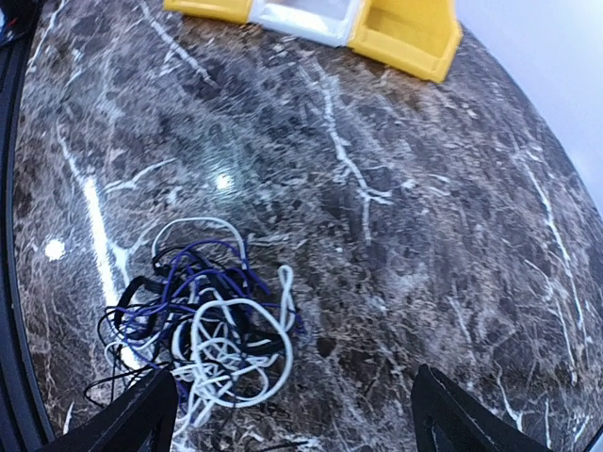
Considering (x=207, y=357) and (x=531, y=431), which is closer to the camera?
(x=207, y=357)

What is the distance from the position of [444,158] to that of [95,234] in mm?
349

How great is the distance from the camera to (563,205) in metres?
0.324

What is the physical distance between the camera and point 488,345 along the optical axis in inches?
9.76

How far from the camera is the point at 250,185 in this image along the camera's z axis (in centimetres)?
27.6

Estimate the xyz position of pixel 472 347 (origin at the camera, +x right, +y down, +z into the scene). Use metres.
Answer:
(0.161, 0.108, 0.246)

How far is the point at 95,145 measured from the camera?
0.895 feet

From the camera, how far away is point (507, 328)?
25.5 centimetres

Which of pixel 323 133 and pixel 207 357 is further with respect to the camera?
pixel 323 133

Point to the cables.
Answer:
(203, 321)

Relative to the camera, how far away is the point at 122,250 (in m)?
0.241

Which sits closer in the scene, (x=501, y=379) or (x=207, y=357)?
(x=207, y=357)

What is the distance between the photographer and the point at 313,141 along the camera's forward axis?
0.301 metres

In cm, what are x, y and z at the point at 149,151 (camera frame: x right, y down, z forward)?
(-13.4, -7.1, 27.7)

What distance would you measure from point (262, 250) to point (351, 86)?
0.703 ft

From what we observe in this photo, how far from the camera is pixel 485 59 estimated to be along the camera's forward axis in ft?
1.350

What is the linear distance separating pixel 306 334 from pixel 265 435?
85 mm

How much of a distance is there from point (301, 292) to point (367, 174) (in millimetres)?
127
